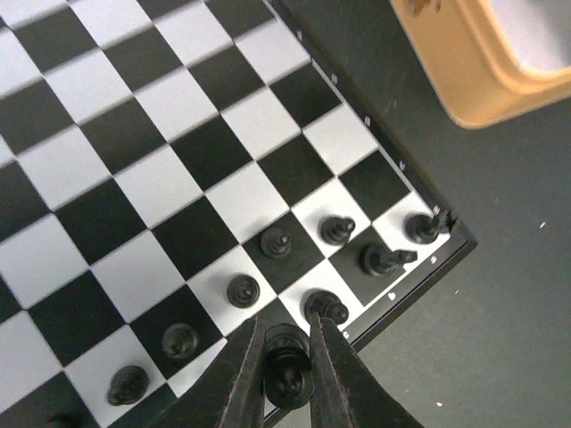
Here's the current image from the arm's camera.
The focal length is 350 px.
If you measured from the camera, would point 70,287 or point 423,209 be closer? point 70,287
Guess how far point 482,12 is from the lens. about 7.0 inches
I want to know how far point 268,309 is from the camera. about 6.7 inches
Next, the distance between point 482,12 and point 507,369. about 7.7 inches
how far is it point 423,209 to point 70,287 about 7.1 inches
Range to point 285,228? about 7.1 inches
